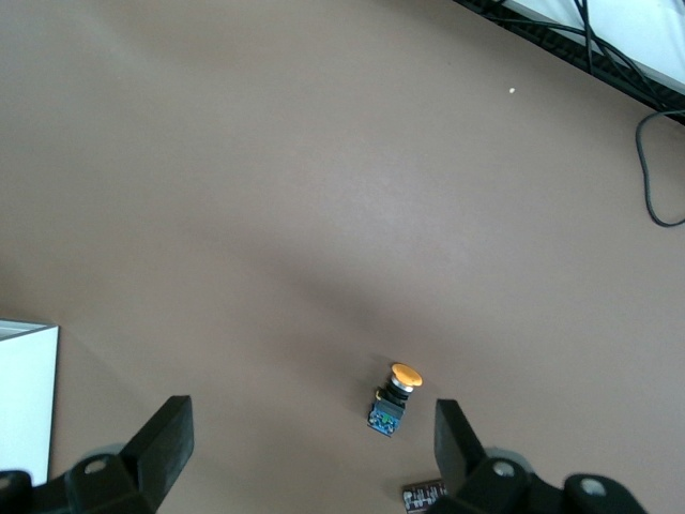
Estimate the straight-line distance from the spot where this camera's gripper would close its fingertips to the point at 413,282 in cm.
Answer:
35.4

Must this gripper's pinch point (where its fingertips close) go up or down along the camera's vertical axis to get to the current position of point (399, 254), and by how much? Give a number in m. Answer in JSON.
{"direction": "up", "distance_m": 0.065}

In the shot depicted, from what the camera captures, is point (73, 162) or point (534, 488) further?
point (73, 162)

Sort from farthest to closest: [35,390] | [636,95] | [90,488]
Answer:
[35,390] → [636,95] → [90,488]

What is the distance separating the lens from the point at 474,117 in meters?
0.487

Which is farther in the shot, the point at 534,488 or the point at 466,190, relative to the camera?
the point at 466,190

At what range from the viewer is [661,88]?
0.471 metres

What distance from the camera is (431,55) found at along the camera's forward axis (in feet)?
1.601

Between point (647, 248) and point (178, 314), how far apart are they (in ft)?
1.889

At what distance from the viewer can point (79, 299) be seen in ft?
1.792

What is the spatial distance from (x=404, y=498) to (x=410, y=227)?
1.083ft

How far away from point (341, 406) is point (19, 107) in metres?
0.573

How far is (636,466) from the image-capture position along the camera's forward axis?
49.0 cm

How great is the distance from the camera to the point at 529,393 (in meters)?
0.498

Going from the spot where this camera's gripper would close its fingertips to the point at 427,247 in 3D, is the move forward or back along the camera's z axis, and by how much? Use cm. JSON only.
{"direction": "forward", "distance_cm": 33.6}

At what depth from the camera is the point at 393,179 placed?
500mm

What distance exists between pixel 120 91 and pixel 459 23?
0.430 meters

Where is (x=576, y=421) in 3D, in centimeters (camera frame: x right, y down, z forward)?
(27.9, 19.6, 49.4)

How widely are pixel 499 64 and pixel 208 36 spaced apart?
0.356 m

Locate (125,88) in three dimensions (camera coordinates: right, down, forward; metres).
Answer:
(-0.281, -0.218, 0.525)

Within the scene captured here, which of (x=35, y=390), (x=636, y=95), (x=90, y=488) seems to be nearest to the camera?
(x=90, y=488)

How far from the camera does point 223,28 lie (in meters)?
0.510

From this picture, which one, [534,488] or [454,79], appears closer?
[534,488]

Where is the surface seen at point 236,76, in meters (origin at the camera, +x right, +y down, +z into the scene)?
(-0.135, -0.226, 0.511)

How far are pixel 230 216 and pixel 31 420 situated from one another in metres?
0.359

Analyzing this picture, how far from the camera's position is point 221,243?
524mm

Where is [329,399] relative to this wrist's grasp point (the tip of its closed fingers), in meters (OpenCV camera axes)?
(-0.009, 0.118, 0.358)
